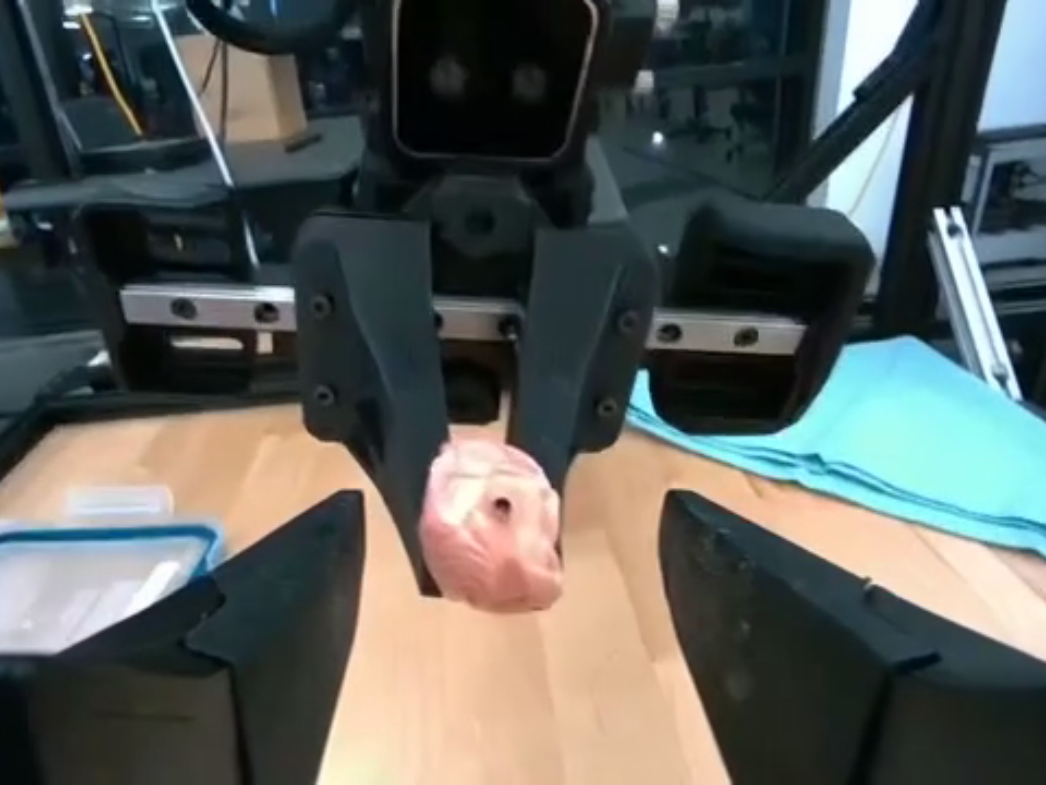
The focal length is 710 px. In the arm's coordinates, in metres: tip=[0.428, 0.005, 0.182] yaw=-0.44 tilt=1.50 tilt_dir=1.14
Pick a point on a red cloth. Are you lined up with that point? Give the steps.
Red cloth: pixel (487, 530)
Spot straight below the gripper: (518, 522)
Gap right in the image ≈ -0.005 m
Gap up in the image ≈ -0.003 m
Image right, in the arm's axes = (cos(yaw), sin(yaw)) = (cos(-0.44), sin(-0.44)) = (0.905, -0.426)
Image up, in the arm's axes = (-sin(yaw), cos(yaw)) = (0.426, 0.905)
Move = gap right · image right + gap up · image up = -0.005 · (0.905, -0.426) + (-0.003) · (0.426, 0.905) = (-0.006, -0.001) m
Goal = tip + move = (0.428, 0.005) + (-0.006, -0.001) = (0.422, 0.004) m
Distance to move = √((-0.006)² + (-0.001)²) = 0.006 m
Lined up (within 0.02 m)? 0.006 < 0.02, so yes
